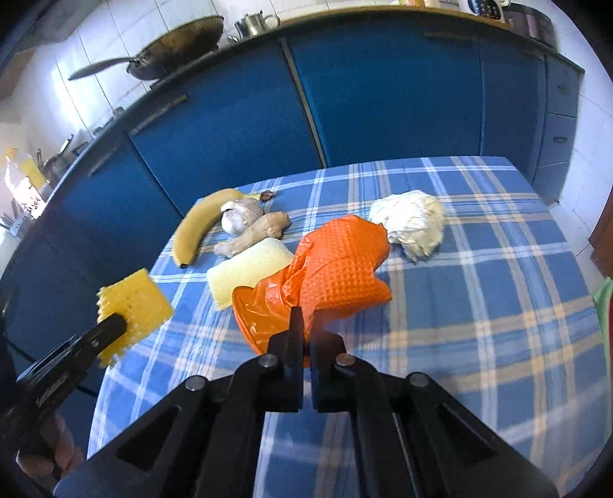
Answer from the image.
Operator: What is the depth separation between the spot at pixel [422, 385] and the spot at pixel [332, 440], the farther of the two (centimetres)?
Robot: around 5.4 cm
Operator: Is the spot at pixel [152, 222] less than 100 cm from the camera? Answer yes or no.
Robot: yes
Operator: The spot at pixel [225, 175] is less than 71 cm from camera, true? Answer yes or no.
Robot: yes
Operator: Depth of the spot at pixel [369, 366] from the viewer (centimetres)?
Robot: around 7.5 cm
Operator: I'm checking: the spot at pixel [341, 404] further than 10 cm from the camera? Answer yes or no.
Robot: no
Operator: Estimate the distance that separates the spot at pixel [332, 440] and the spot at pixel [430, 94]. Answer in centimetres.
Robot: around 60.7 cm
